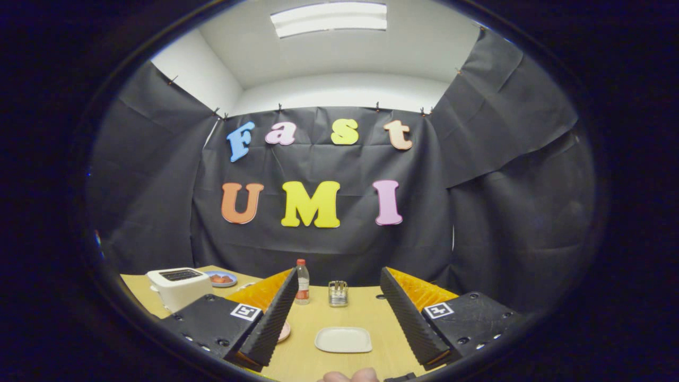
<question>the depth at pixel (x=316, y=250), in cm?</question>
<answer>Pixel (x=316, y=250) sits about 94.0 cm away.</answer>
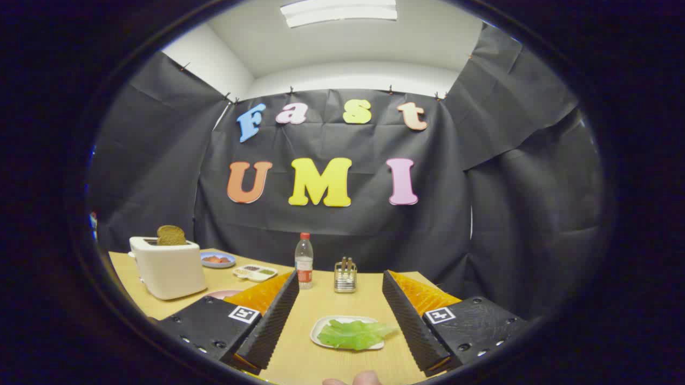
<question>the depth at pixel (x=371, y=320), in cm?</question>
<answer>Pixel (x=371, y=320) sits about 27.8 cm away.</answer>
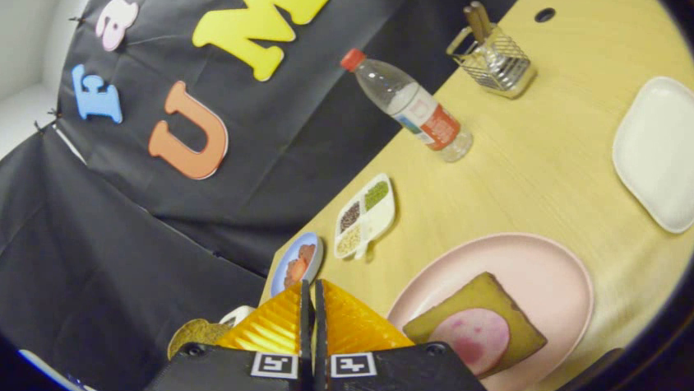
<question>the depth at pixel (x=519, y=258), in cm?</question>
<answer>Pixel (x=519, y=258) sits about 20.4 cm away.</answer>
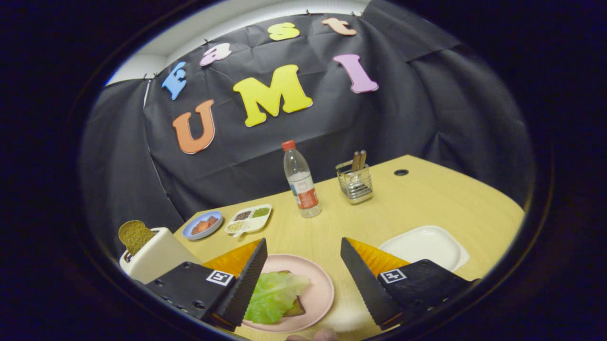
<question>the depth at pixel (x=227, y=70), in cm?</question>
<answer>Pixel (x=227, y=70) sits about 58.2 cm away.</answer>
